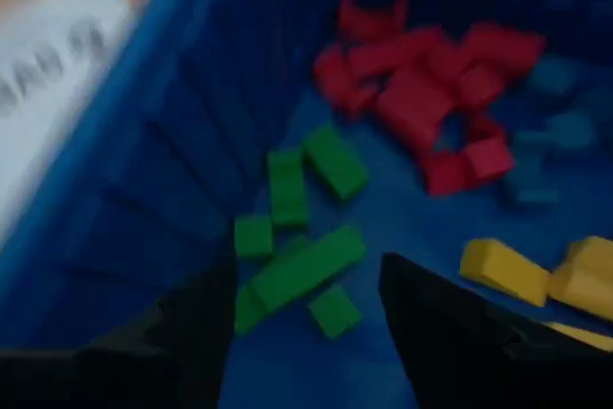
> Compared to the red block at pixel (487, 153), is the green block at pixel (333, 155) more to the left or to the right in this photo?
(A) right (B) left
(B) left
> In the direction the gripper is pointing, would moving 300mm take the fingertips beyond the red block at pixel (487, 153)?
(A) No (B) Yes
(B) Yes
